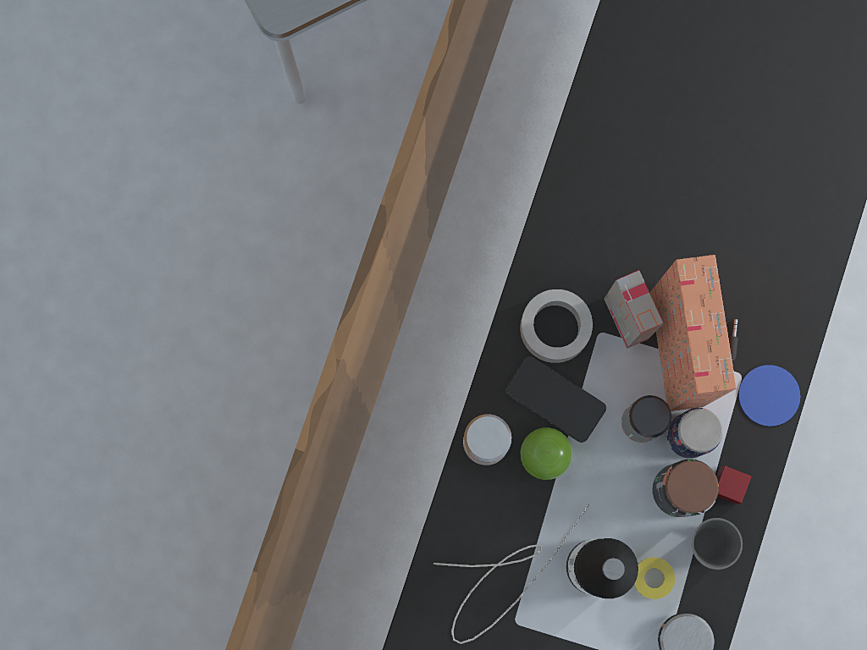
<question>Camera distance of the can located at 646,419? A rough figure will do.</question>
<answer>From the lens, the can located at 646,419 is about 2.5 metres away.</answer>
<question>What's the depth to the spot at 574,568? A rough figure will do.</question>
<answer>The picture puts the spot at 574,568 at a depth of 2.4 metres.</answer>
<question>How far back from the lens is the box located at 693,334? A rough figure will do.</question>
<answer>The z-distance from the camera to the box located at 693,334 is 2.3 metres.</answer>
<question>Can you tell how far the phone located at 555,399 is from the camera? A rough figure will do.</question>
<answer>The depth at the phone located at 555,399 is 2.6 metres.</answer>
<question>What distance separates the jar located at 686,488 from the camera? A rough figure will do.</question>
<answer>Judging by eye, the jar located at 686,488 is 2.5 metres from the camera.</answer>
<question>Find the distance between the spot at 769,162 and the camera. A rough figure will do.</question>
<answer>The distance from the camera to the spot at 769,162 is 2.7 metres.</answer>
